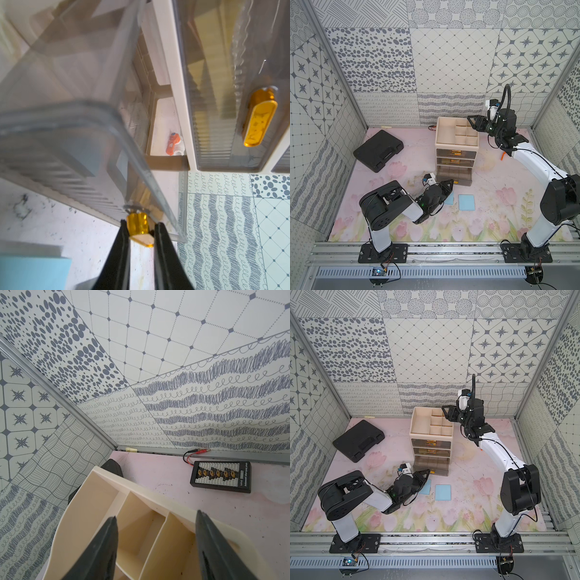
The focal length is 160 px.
Q: How distant is the black connector board at <222, 477> from the gripper fingertips? I need it in mm.
A: Approximately 351 mm
